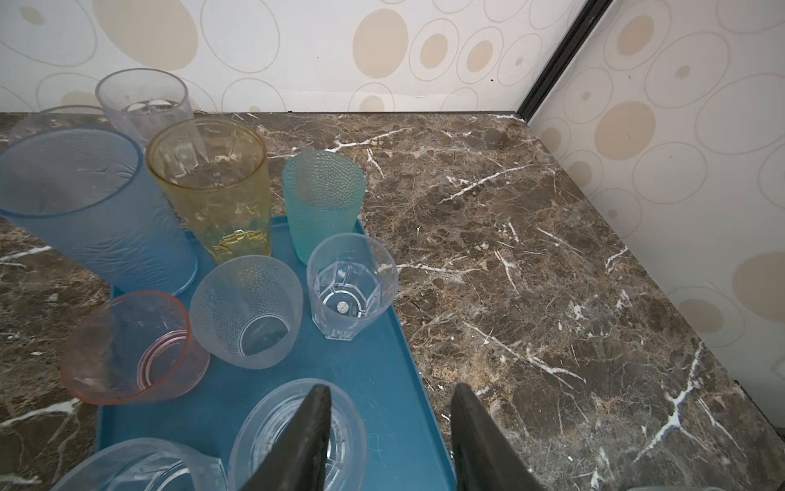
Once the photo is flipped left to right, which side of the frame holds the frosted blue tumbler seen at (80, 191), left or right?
right
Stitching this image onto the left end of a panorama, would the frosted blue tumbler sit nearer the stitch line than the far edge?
no
